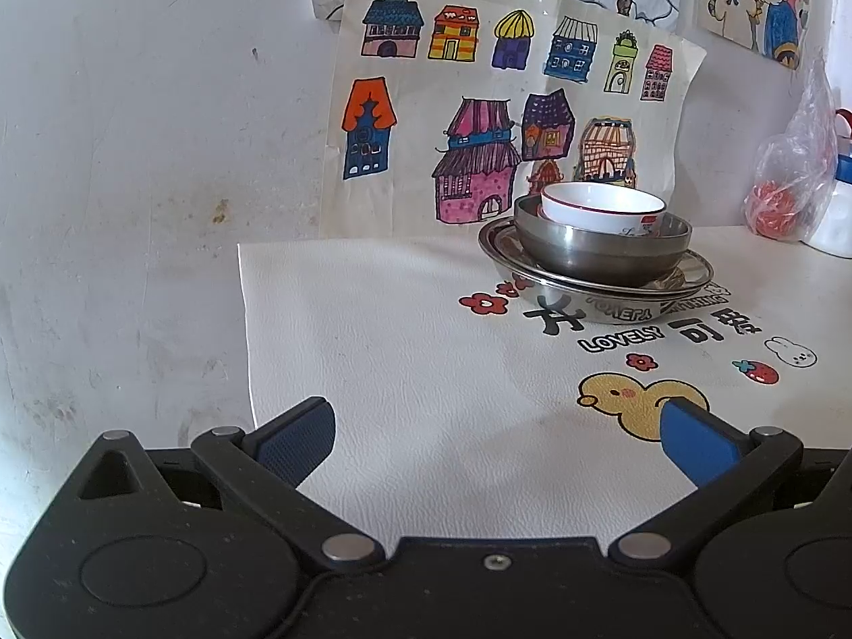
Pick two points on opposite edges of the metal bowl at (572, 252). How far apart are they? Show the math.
Physical size: about 11.0 cm
Edges: (517, 232), (682, 255)
Size in the image = sqrt((682 - 517)^2 + (255 - 232)^2) = 167 px
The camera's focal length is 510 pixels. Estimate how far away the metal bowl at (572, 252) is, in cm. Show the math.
Depth = focal length * physical size / size in the image = 510 * 11.0 / 167 = 33.6 cm
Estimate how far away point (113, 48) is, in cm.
25.6
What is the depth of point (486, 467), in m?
0.194
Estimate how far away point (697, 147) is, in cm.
55.3
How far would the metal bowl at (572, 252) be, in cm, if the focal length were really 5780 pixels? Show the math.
Depth = focal length * physical size / size in the image = 5780 * 11.0 / 167 = 380.7 cm
